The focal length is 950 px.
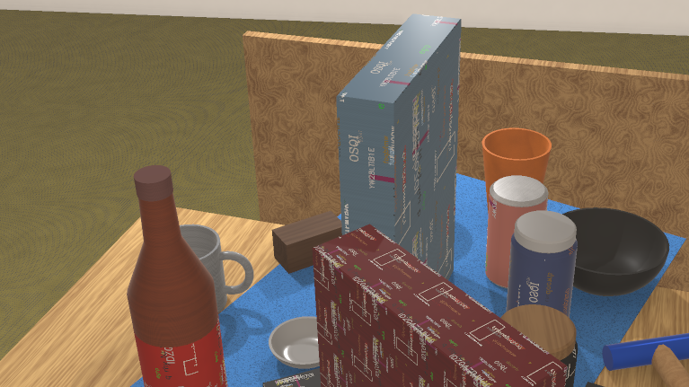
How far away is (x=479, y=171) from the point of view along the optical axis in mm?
1519

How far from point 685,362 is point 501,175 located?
0.315 m

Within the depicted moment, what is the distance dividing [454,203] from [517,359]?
1.681 ft

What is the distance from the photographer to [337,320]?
712mm

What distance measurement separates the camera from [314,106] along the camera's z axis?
156.2 cm

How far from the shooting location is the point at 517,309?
0.855m

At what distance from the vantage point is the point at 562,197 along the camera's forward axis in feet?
4.899

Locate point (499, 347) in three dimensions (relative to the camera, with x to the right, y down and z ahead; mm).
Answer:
(99, 98, 603)

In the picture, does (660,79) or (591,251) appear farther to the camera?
(660,79)

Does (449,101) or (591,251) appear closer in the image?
(449,101)

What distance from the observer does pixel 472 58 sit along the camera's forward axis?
142.6 centimetres

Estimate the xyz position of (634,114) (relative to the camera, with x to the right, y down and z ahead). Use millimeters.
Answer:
(424, -115, 1385)

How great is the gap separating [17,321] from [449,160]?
1755 mm

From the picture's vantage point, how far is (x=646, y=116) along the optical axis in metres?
1.380

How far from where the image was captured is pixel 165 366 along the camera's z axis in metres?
0.828

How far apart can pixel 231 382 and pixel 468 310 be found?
0.430 meters

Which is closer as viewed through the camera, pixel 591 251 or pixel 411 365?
pixel 411 365
